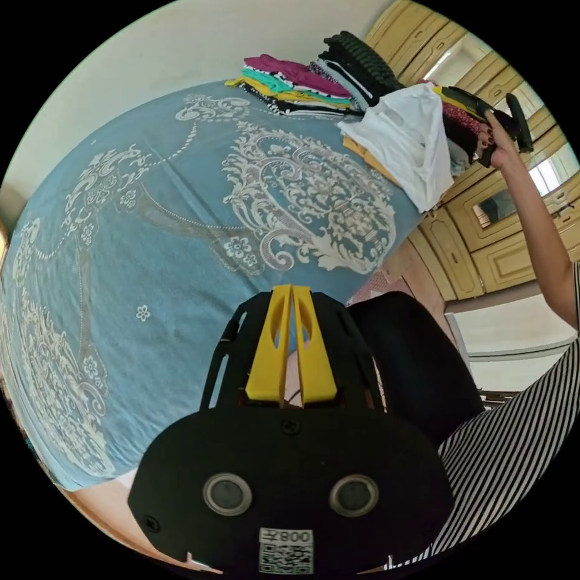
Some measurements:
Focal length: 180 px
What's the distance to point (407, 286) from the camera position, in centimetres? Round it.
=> 124 centimetres
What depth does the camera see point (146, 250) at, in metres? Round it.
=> 0.25 metres
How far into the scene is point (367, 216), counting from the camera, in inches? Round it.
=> 15 inches
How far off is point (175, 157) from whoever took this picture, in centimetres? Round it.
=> 29 centimetres
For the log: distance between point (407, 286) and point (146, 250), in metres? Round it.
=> 1.56 metres
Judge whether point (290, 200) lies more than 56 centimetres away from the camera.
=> Nope
